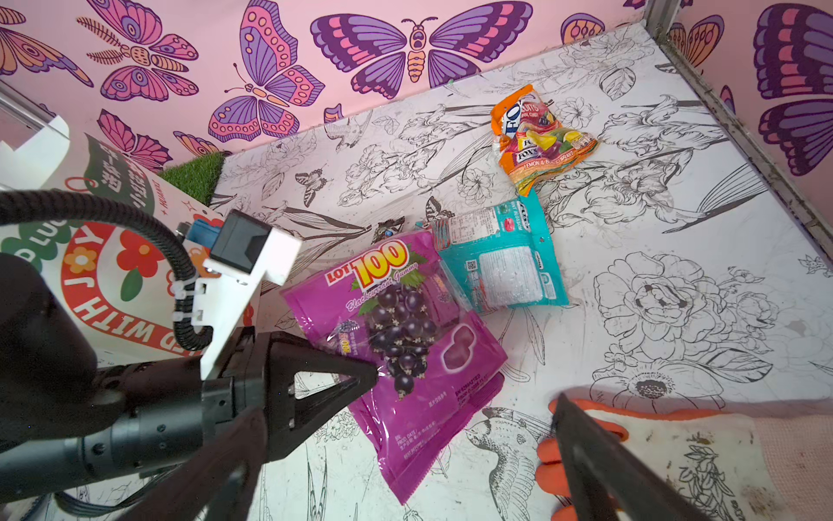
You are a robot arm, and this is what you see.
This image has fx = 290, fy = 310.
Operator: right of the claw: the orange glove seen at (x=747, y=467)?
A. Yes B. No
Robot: A
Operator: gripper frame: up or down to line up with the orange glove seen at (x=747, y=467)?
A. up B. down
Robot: B
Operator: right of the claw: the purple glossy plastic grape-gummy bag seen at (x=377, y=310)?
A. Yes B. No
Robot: B
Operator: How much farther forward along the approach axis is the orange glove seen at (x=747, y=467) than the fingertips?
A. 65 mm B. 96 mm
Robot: A
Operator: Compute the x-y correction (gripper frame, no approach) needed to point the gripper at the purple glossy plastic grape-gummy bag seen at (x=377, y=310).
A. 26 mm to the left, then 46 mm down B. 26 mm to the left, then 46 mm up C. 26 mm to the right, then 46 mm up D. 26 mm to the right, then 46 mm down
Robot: A
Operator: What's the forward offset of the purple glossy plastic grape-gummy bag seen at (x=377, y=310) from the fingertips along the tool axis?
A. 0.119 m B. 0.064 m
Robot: A
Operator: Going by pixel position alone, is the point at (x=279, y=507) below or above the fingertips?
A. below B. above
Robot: A
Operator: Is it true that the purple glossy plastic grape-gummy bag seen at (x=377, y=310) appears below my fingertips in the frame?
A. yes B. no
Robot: B
